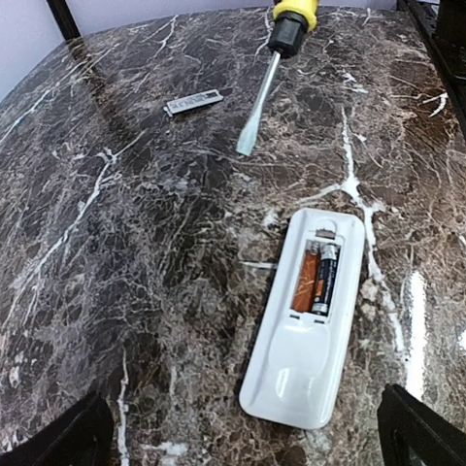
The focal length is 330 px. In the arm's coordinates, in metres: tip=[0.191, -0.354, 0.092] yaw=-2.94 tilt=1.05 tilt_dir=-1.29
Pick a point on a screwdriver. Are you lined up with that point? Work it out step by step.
Screwdriver: pixel (295, 19)
Where the gripper would land, going straight down: (265, 422)
Offset right in the picture ~ 0.032 m
Offset up in the picture ~ 0.129 m
Picture right, in the arm's axes = (cos(yaw), sin(yaw)) = (cos(-2.94), sin(-2.94)) = (-0.980, -0.200)
Picture up, in the arm's axes = (-sin(yaw), cos(yaw)) = (0.200, -0.980)
Move = offset right * picture right + offset up * picture up = 0.032 * (-0.980, -0.200) + 0.129 * (0.200, -0.980) = (-0.006, -0.133) m
Goal = tip + move = (0.191, -0.354) + (-0.006, -0.133) = (0.185, -0.487) m
Distance to move = sqrt((-0.006)**2 + (-0.133)**2) = 0.133 m
Lined up (within 0.02 m)? 0.133 >= 0.02, so no
